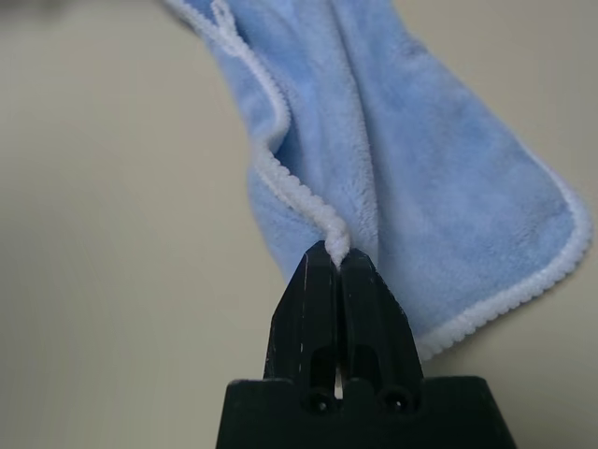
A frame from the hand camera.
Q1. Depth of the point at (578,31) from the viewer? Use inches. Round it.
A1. 9 in or so.

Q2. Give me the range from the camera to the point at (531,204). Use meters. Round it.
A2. Depth: 0.17 m.

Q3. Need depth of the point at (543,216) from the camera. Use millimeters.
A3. Depth: 164 mm.

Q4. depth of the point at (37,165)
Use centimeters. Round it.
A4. It's roughly 25 cm from the lens.

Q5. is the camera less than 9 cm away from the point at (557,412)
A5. no

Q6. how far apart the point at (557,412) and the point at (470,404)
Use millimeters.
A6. roughly 125 mm

